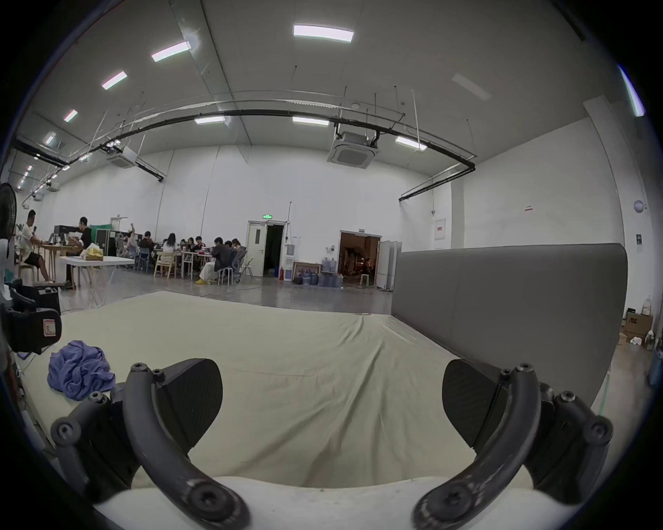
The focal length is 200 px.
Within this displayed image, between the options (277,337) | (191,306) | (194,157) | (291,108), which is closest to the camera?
(277,337)

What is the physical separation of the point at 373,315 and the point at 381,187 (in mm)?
7292

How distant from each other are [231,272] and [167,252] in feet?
6.234

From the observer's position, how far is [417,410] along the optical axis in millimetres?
411

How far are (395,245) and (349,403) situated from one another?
6.629 meters

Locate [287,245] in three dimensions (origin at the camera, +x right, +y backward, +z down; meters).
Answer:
(-1.560, -6.878, -0.686)

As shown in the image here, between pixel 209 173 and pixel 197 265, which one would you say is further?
pixel 209 173

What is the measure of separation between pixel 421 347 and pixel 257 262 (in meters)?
6.906

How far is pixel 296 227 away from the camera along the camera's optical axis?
7.075m

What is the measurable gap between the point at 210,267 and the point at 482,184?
9.416m

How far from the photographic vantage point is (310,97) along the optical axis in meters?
4.041

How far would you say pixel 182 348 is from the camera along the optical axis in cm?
57.0

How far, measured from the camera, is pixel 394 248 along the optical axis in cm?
663.9

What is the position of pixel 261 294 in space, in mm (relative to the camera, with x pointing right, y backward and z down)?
(-1579, -4202, 663)

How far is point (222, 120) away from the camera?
14.999 ft

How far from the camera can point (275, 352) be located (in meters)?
0.721

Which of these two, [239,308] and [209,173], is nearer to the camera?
[239,308]

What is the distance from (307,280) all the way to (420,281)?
219.86 inches

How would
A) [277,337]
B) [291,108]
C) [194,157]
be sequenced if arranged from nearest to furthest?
[277,337] < [291,108] < [194,157]

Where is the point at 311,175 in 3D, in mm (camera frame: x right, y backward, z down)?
(-755, -7085, -3475)

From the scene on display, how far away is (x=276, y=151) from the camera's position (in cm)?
680.1

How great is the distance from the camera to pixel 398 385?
1.773ft

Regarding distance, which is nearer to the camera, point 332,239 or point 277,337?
point 277,337
